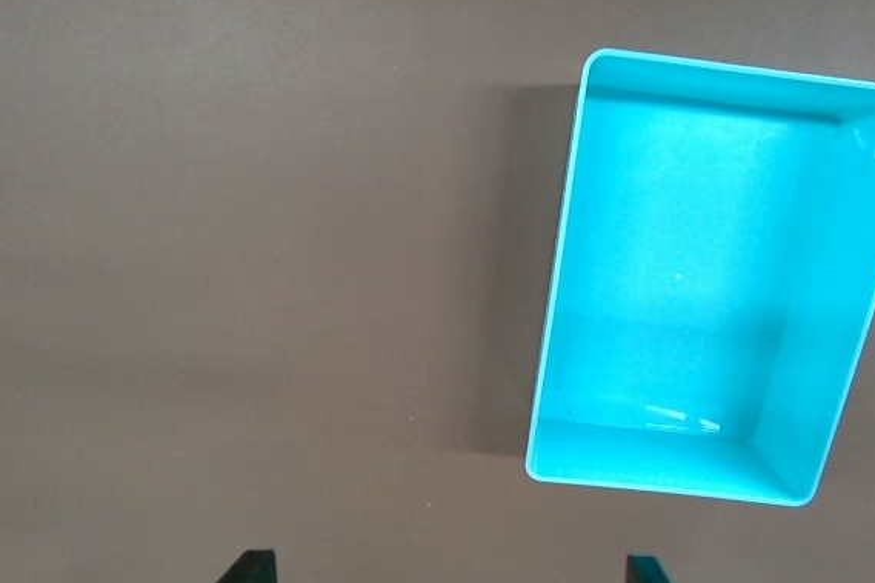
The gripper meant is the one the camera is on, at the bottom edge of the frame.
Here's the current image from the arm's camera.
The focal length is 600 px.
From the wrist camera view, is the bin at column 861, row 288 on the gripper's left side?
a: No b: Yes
a
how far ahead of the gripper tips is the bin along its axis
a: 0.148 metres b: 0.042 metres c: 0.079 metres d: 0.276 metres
d
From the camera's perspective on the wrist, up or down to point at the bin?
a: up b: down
a
